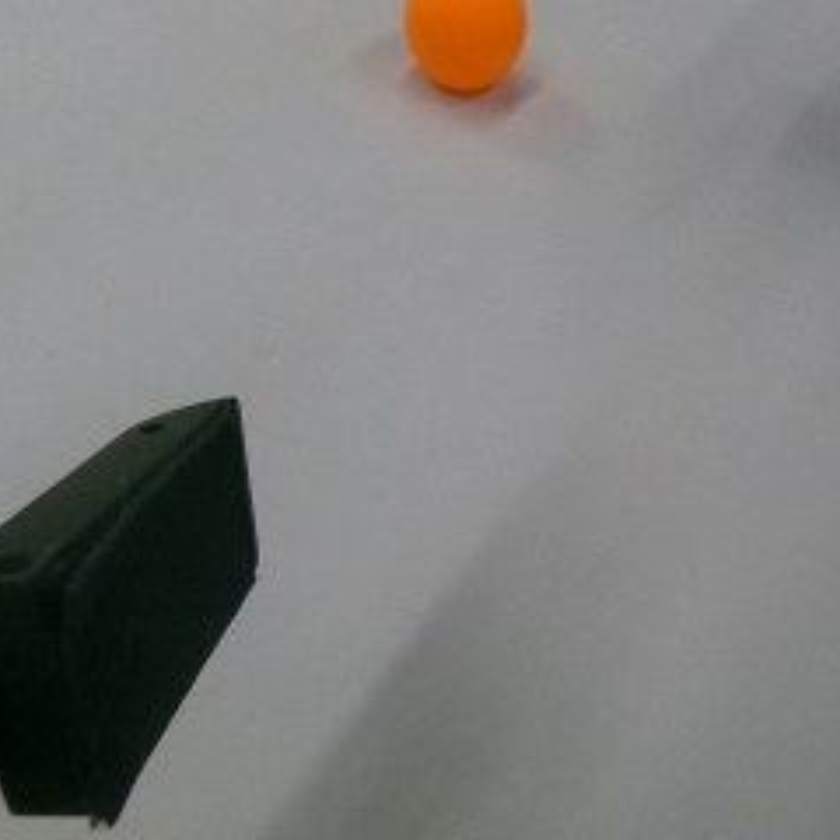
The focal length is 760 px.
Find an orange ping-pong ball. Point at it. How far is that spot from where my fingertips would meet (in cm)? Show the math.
Where the fingertips would meet: at (589, 433), depth ≈ 11.2 cm
Orange ping-pong ball: at (463, 47), depth ≈ 23.7 cm
Forward = object depth − fingertip depth = 23.7 − 11.2 = 12.5 cm
Right of the fingertips ≈ -2.8 cm
Down from the fingertips ≈ -11.9 cm
Distance = √(forward² + right² + down²) = √(12.5² + (-2.8)² + (-11.9)²) = 17.5 cm
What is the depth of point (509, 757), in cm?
14.5
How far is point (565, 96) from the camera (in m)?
0.267
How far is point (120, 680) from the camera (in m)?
0.069
